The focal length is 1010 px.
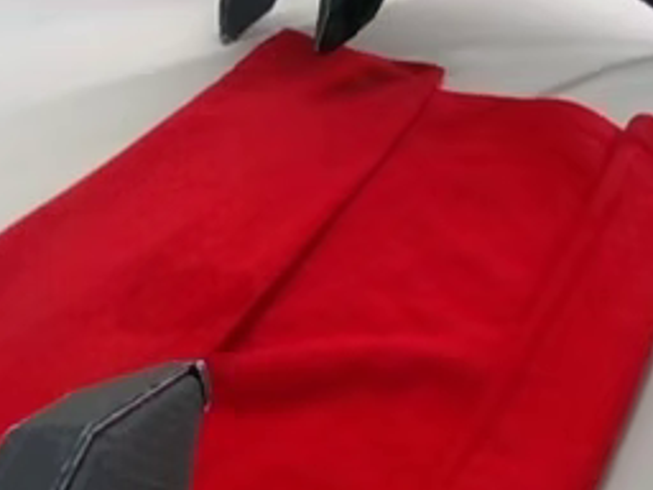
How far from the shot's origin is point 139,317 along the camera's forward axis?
29.5cm

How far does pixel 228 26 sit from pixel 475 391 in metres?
0.259

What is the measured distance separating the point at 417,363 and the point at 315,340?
3.0 cm

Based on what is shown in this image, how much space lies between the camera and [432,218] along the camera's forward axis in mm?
345

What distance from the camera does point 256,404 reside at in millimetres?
264

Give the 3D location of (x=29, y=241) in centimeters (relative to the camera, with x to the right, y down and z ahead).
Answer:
(-9.4, -0.1, 33.4)

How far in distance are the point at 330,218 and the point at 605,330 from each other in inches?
4.02

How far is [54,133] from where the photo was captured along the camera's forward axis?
15.98 inches

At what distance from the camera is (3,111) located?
0.423m

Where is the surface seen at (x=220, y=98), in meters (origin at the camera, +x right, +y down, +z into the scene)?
(-0.042, -0.060, 0.425)

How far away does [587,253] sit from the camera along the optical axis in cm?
32.7

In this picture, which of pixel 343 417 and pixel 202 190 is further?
pixel 202 190

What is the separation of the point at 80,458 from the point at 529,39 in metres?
0.449

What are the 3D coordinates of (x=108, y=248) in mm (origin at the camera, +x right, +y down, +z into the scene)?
(-68, 2, 327)

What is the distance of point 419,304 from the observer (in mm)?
302

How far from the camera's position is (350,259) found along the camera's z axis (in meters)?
0.322

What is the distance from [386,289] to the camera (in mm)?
308

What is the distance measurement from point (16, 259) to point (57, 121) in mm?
105

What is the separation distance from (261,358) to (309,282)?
0.043 meters
